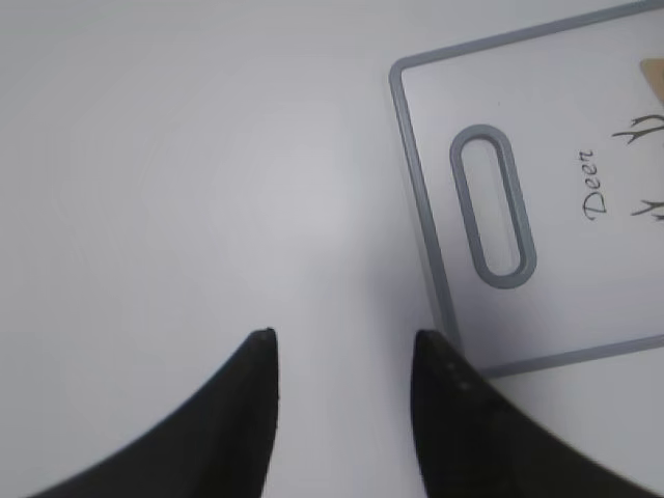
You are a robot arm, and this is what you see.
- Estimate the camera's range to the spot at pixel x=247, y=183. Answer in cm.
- 36 cm.
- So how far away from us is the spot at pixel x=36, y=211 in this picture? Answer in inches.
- 15 in.
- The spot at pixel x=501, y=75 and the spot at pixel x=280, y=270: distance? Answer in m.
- 0.20 m.
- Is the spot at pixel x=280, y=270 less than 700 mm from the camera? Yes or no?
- Yes.
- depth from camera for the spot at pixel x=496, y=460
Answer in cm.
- 7 cm.
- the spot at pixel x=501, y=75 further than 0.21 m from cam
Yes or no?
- Yes.
